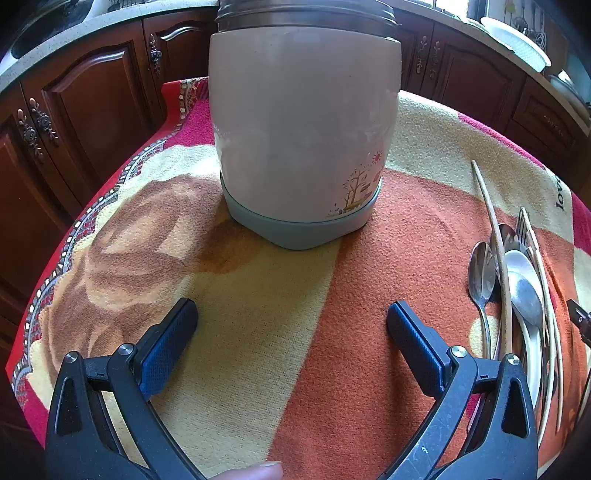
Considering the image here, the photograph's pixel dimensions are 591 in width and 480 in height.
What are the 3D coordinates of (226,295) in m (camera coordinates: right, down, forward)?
(-0.035, 0.028, 0.115)

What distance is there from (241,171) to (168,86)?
10.36 inches

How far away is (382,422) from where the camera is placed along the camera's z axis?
7.6 centimetres

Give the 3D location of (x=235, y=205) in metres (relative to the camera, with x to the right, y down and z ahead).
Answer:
(-0.032, -0.021, 0.126)

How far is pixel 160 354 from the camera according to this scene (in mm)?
72

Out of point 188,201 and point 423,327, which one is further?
point 188,201

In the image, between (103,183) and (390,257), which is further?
(103,183)

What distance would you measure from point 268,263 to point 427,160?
167mm

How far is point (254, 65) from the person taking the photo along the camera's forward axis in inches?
2.42

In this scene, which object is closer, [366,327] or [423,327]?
[423,327]

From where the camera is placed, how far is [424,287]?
118 mm

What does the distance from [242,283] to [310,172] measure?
0.067 meters

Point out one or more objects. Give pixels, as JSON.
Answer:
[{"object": "white ceramic spoon", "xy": [519, 258]}]

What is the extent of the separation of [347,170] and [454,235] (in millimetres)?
110

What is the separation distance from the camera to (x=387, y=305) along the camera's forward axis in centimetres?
11.3

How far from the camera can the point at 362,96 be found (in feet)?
0.232

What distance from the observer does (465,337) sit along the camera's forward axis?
0.321ft

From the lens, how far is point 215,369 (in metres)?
0.092
